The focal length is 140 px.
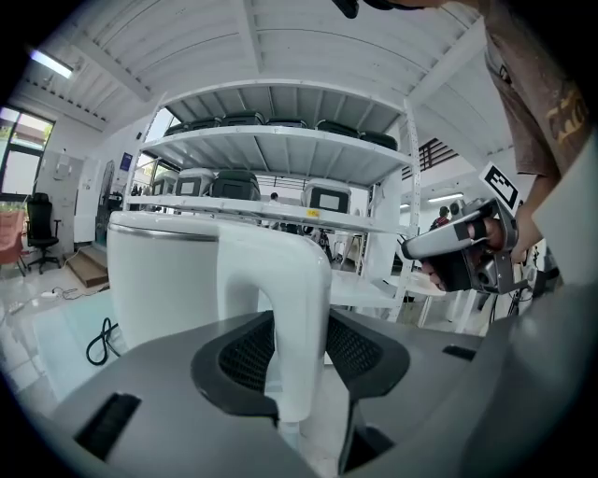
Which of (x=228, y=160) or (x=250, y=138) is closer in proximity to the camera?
(x=250, y=138)

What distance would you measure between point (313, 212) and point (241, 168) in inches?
38.25

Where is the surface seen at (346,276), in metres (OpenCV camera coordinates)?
(0.399, 0.320, 1.153)

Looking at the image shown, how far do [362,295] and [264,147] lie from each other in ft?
3.650

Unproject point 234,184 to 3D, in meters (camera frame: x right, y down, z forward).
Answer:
(-0.419, -0.354, 0.821)

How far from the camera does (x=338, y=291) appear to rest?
0.785m

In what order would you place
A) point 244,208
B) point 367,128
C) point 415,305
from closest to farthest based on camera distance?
point 244,208
point 367,128
point 415,305

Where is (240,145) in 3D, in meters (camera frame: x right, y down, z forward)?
(-0.399, -0.640, 0.809)

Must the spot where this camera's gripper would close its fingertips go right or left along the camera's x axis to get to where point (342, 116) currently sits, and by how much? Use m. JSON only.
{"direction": "right", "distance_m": 0.327}

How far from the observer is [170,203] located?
63.5 centimetres

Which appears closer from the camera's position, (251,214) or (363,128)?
(251,214)

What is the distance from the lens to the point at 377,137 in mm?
751

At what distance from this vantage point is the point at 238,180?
2.706 feet

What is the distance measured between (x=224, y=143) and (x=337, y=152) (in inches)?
29.07

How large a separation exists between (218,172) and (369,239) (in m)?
1.586

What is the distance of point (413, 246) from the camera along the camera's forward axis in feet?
0.462

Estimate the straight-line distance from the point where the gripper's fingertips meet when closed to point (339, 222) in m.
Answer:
0.601

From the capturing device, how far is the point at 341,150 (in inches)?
29.29

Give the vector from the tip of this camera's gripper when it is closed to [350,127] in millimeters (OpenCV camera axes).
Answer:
(318, -769, 618)

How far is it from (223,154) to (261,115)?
42.2 cm

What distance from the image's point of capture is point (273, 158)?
97.0 centimetres

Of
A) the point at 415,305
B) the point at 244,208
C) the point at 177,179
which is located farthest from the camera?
the point at 415,305

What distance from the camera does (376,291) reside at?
32.68 inches

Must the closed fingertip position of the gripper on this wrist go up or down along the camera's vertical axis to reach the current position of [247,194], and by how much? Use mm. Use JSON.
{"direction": "up", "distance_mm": 340}

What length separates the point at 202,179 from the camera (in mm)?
777

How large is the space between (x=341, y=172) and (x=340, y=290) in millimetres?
894

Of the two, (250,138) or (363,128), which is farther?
(363,128)
